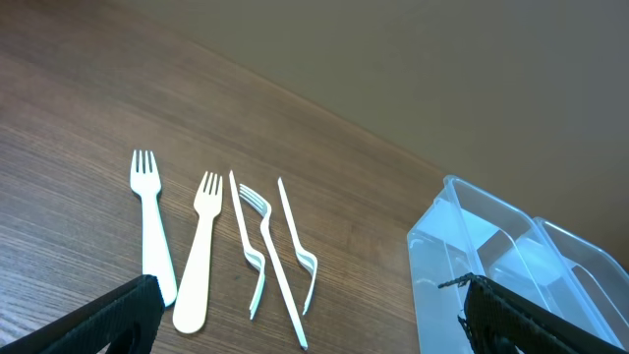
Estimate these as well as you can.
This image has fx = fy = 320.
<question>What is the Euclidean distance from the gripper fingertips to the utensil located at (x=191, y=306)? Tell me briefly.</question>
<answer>Approximately 17.6cm.</answer>
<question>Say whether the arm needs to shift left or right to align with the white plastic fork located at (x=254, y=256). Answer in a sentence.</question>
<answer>I'm going with left.</answer>
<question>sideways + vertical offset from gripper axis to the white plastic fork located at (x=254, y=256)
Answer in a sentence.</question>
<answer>It's 5.5cm left and 11.8cm down.</answer>
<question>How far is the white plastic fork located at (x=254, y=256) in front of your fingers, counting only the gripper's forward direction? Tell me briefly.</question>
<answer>About 15.7cm, forward only.</answer>
